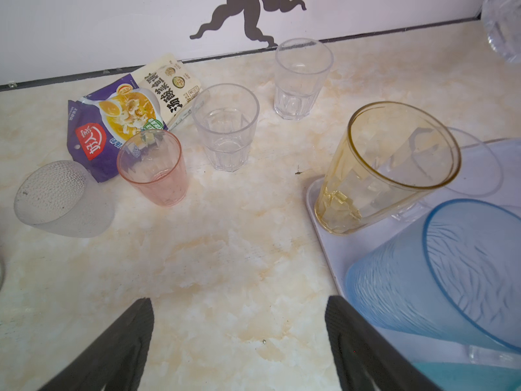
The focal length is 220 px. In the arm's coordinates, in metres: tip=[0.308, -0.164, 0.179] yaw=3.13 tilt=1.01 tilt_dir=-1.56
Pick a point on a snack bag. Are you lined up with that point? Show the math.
Snack bag: pixel (145, 101)
Where the gripper would land if lowered straight down: (239, 321)
Gap right in the image ~ -0.157 m
Gap up in the image ~ 0.305 m
Image right, in the arm's axes = (cos(yaw), sin(yaw)) = (cos(3.13), sin(3.13)) = (-1.000, 0.012)
Image up, in the arm's axes = (-sin(yaw), cos(yaw)) = (-0.012, -1.000)
Move = gap right * image right + gap up * image up = -0.157 * (-1.000, 0.012) + 0.305 * (-0.012, -1.000) = (0.153, -0.307) m
Target = tip + move = (0.308, -0.164) + (0.153, -0.307) = (0.461, -0.471) m
Length of the move = sqrt(0.153**2 + (-0.307)**2) = 0.343 m
Lined up (within 0.02 m)? 0.343 >= 0.02, so no
